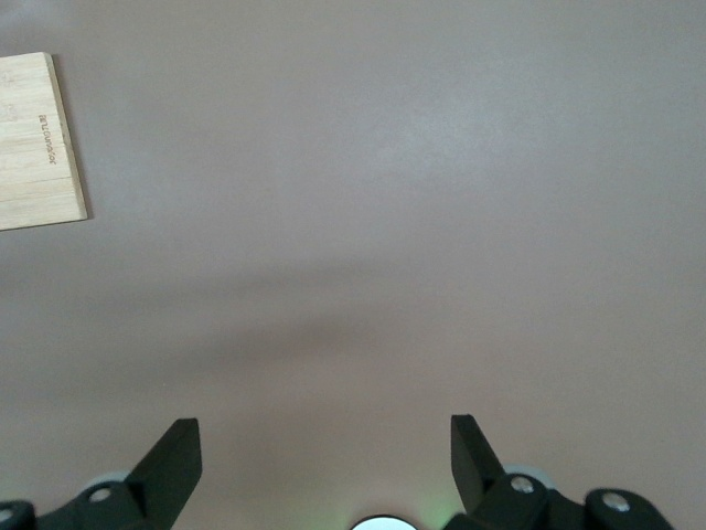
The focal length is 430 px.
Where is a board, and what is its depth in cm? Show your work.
Location: (40, 182)
Edges: (22, 55), (43, 224)
Size in the image = sqrt((43 - 22)^2 + (224 - 55)^2) = 170 px
Actual size ≈ 23.8 cm
Distance = focal length * actual size / size in the image = 430 * 23.8 / 170 = 60.2 cm
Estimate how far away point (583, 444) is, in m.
0.68
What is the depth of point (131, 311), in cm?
67.6
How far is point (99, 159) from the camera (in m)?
0.64
